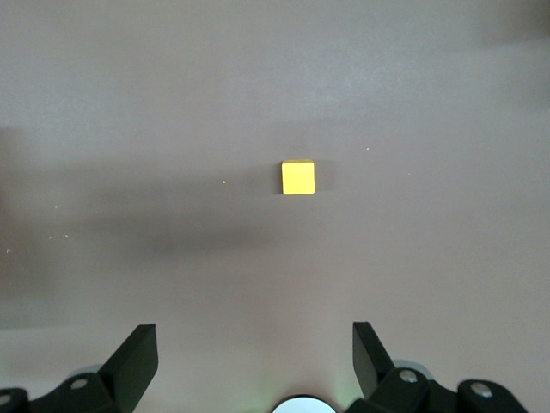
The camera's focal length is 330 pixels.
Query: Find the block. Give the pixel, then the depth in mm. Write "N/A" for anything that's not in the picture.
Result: (298, 178), 519 millimetres
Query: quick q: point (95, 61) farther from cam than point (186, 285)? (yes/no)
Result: No
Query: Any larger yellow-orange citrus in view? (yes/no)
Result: No
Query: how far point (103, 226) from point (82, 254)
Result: About 73 millimetres
